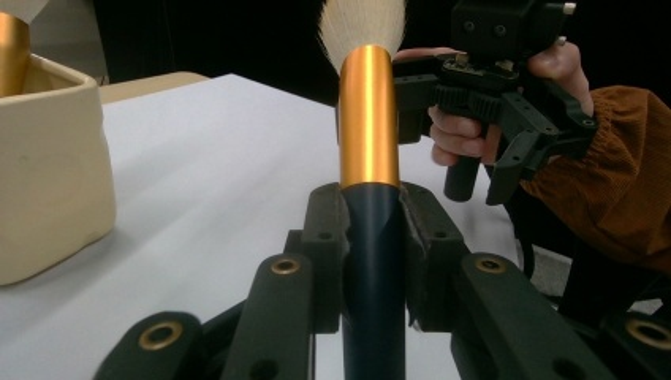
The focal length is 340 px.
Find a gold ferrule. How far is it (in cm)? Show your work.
Location: (366, 106)
Endpoints: (339, 117), (396, 115)
Size in the image = sqrt((396 - 339)^2 + (117 - 115)^2) = 57 px
True size: about 1.5 cm
Depth = focal length * true size / size in the image = 340 * 1.5 / 57 = 8.9 cm
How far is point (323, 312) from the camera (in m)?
0.071
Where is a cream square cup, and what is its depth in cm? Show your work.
Location: (57, 184)
Endpoints: (57, 64), (57, 262)
Size in the image = 262 - 64 = 198 px
True size: about 11.8 cm
Depth = focal length * true size / size in the image = 340 * 11.8 / 198 = 20.3 cm
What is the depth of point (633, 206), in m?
0.281
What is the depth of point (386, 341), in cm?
7.6
